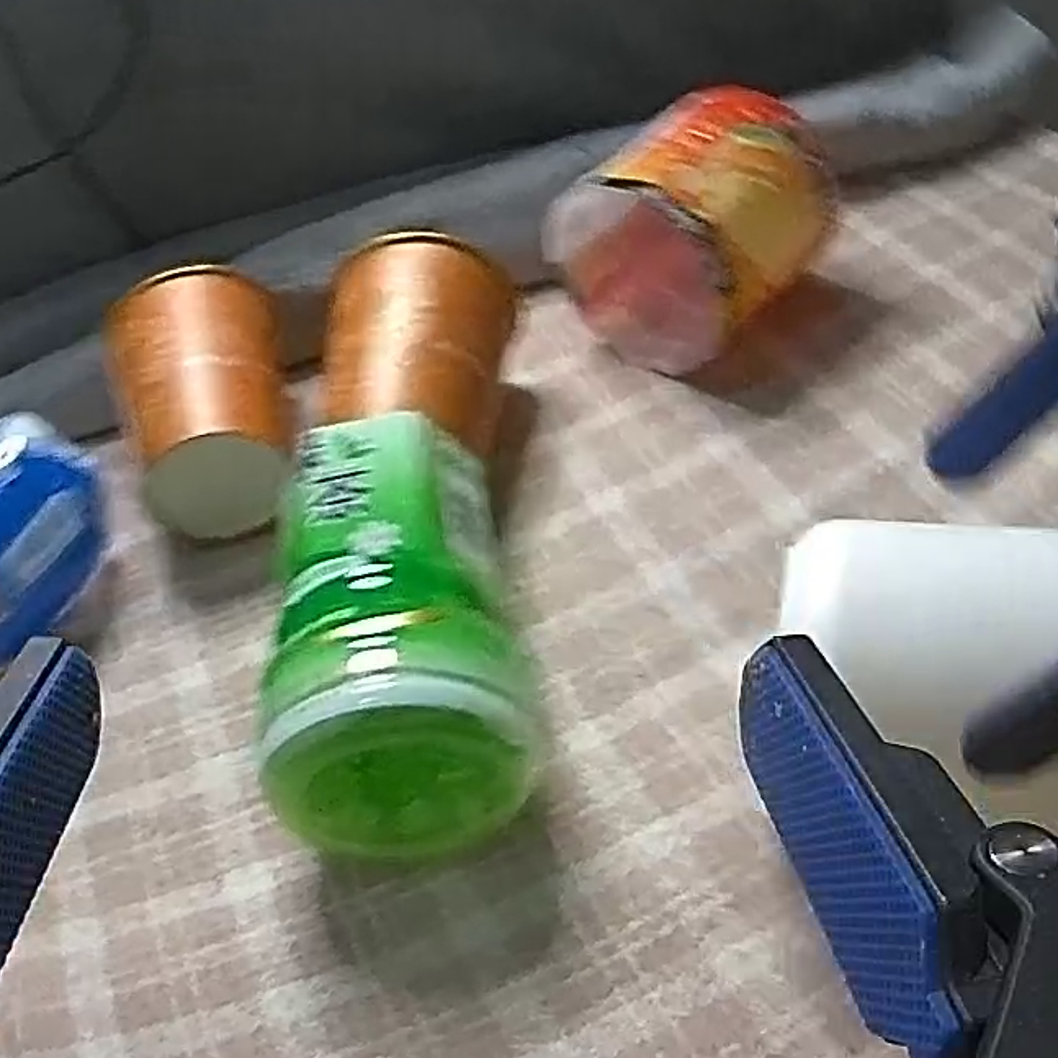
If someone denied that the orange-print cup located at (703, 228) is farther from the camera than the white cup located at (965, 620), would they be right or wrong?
Wrong

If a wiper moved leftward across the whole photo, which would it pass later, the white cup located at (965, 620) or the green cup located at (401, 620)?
The green cup

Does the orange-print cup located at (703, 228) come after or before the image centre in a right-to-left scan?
Before

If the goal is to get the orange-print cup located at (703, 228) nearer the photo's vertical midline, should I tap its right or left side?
Right

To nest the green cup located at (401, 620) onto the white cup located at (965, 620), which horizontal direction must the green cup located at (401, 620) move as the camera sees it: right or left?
Right

